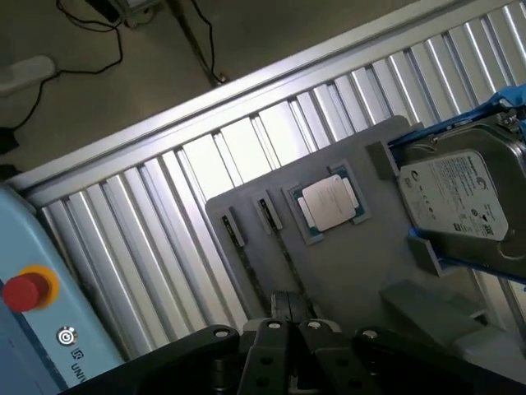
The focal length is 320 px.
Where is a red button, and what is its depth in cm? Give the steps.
Position in the image: (26, 291)
Opposite edges: (20, 275), (31, 308)
Span in pixels = sqrt((31 - 20)^2 + (308 - 275)^2) = 35 px
Real span: about 2.8 cm
Distance = focal length * real span / span in pixels = 320 * 2.8 / 35 = 25.6 cm
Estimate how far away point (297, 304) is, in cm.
13.5
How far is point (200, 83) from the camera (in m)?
1.183
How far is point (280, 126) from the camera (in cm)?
30.9
